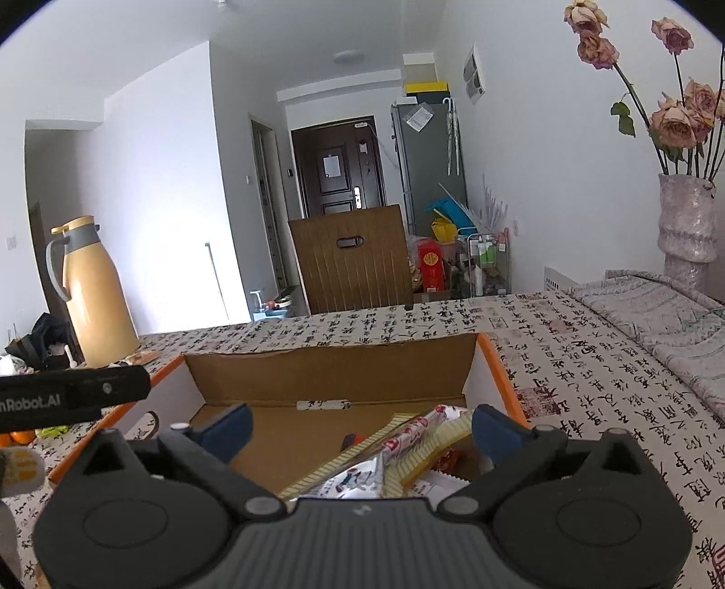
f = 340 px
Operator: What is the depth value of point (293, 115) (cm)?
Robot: Close to 399.2 centimeters.
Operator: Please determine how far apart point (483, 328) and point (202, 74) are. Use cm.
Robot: Somewhere around 307.3 centimeters.
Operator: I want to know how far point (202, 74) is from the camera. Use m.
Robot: 2.021 meters, roughly.
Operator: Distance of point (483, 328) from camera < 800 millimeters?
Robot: yes
